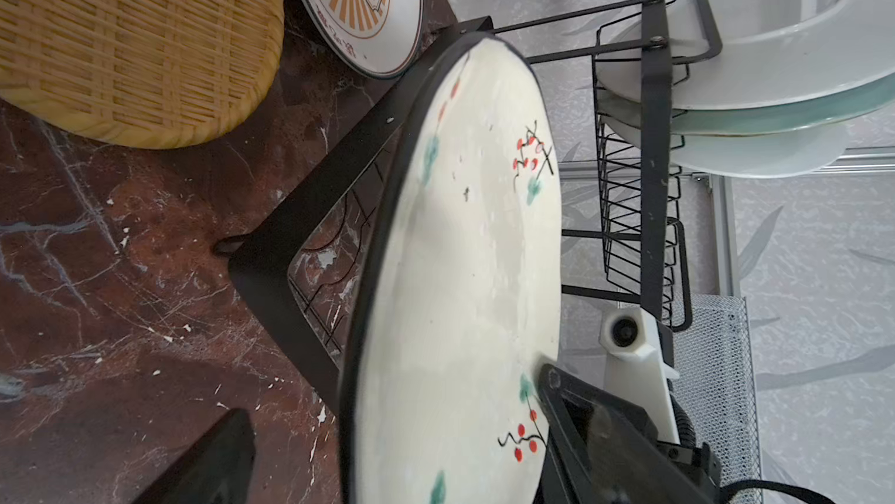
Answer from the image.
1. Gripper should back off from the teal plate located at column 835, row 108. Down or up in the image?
down
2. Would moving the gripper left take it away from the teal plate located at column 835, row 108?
yes
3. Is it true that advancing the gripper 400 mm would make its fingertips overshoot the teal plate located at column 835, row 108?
yes
